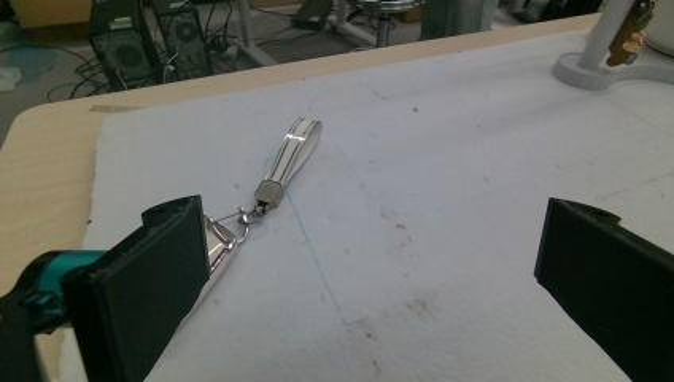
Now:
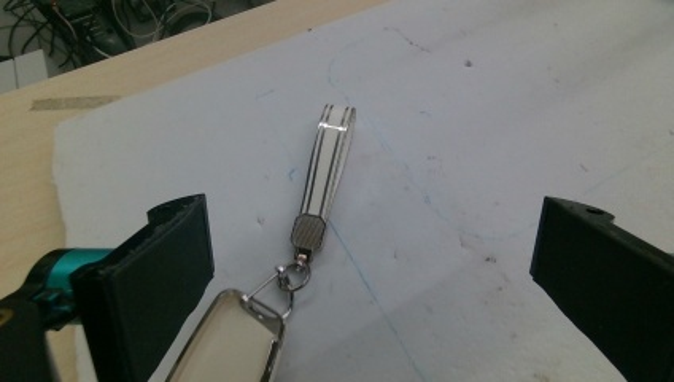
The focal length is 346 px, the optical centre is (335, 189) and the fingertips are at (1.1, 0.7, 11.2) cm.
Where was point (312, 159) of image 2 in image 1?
[281, 148]
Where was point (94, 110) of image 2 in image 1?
[136, 111]
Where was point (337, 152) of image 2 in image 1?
[300, 145]
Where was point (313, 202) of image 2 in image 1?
[276, 174]
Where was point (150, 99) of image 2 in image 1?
[177, 108]
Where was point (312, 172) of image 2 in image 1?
[279, 155]
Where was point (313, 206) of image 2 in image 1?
[276, 176]
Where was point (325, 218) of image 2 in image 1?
[282, 185]
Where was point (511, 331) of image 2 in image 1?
[404, 272]
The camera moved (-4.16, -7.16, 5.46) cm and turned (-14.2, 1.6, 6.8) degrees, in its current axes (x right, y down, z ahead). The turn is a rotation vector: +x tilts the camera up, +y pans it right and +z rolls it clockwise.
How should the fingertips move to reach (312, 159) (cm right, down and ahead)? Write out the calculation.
Same point in image 1: (281, 148)
Lens distortion: small
With the camera's turn undone = (281, 148) rotated by (14.2, -1.6, -6.8) degrees = (257, 64)
Shift in y = 64 − 159 = -95 px
Pixels from centre = 64 − 189 = -125 px
Depth = (focal length × move down − pixels from centre × move ahead) / shift = (346 × (-7.16) − (-125) × 5.46) / (-95) = (-2477.36 − (-682.5)) / (-95) = -1794.86 / (-95) = 18.9 cm
Right of the camera = (x − centre x) × depth / focal length = (312 − 335) × 18.9 / 346 = -1.3 cm
Down from the camera = (y − centre y) × depth / focal length = (159 − 189) × 18.9 / 346 = -1.6 cm
From the fingertips = (right, down, depth) − fingertips = (-1.3, -1.6, 18.9) − (1.1, 0.7, 11.2) = (-2.4, -2.3, 7.7) cm
Between the fingers? no
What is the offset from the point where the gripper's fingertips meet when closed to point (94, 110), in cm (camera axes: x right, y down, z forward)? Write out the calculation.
Same point in image 1: (136, 111)
Lens distortion: small
With the camera's turn undone = (136, 111) rotated by (14.2, -1.6, -6.8) degrees = (91, 40)
Shift in y = 40 − 110 = -70 px
Pixels from centre = 40 − 189 = -149 px
Depth = (focal length × move down − pixels from centre × move ahead) / shift = (346 × (-7.16) − (-149) × 5.46) / (-70) = (-2477.36 − (-813.54)) / (-70) = -1663.82 / (-70) = 23.8 cm
Right of the camera ≈ -16.8 cm
Down from the camera ≈ -5.5 cm
From the fingertips = (right, down, depth) − fingertips = (-16.8, -5.5, 23.8) − (1.1, 0.7, 11.2) = (-17.9, -6.2, 12.6) cm
Between the fingers? no
